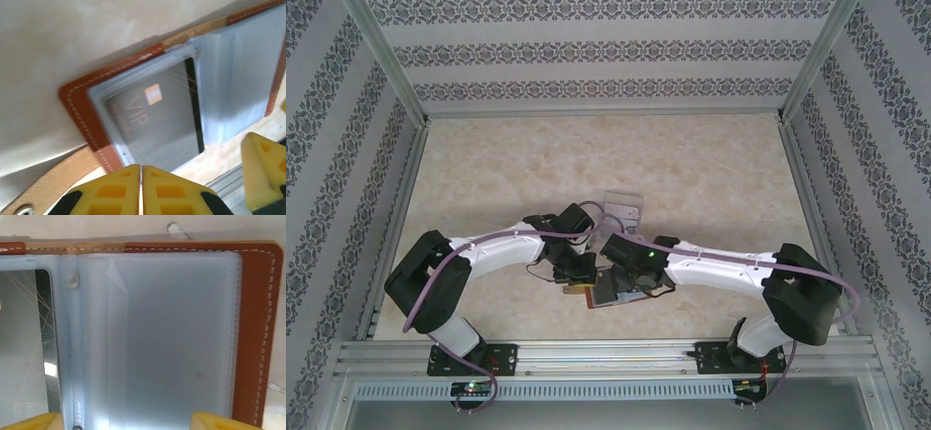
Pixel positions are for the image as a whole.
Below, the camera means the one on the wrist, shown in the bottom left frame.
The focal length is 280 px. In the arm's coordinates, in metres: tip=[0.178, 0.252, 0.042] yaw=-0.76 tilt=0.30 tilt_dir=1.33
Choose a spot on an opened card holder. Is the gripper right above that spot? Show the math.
Opened card holder: pixel (181, 354)
Spot straight below the gripper: (133, 398)
Error right in the image ≈ 0.018 m
Error up in the image ≈ 0.019 m
Image right, in the arm's axes = (cos(yaw), sin(yaw)) = (cos(-0.76), sin(-0.76)) = (0.725, -0.689)
Image up, in the arm's axes = (-sin(yaw), cos(yaw)) = (0.689, 0.725)
Move = error right · image right + error up · image up = 0.018 · (0.725, -0.689) + 0.019 · (0.689, 0.725) = (0.026, 0.001) m
New position = tip + move = (0.178, 0.252) + (0.026, 0.001) = (0.204, 0.253) m
Length of the move = √(0.026² + 0.001²) = 0.026 m
Lined up (within 0.02 m)? 0.026 ≥ 0.02, so no
